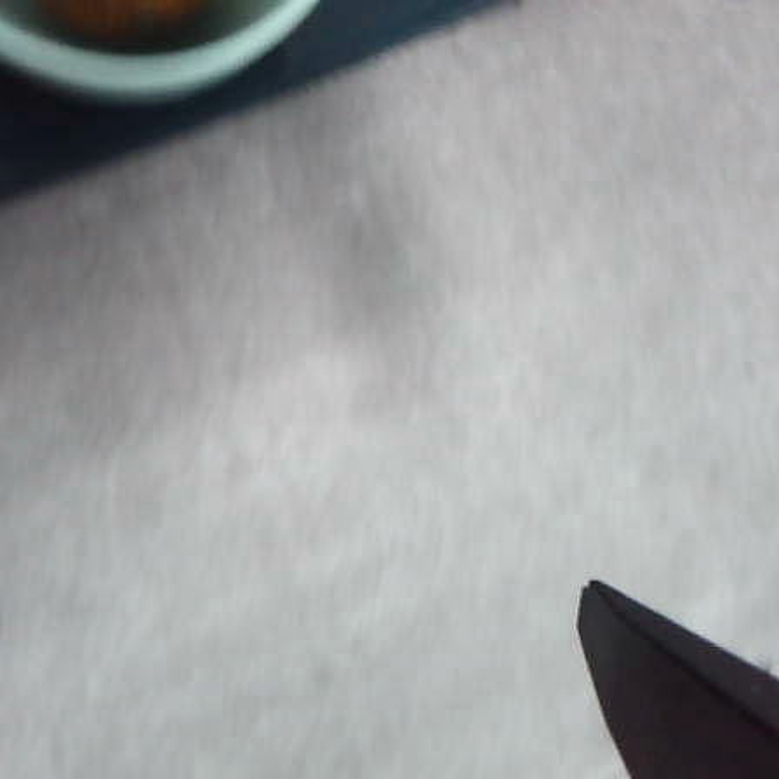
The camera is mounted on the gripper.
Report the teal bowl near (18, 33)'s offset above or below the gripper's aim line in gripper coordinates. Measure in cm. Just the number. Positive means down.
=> -9.0
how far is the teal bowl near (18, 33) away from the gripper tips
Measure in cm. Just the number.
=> 14.4
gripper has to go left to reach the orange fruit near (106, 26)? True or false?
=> true
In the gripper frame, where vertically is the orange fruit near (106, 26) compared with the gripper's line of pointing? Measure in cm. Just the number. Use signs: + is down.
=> -9.6
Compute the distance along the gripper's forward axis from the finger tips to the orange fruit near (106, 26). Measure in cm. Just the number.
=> 14.3
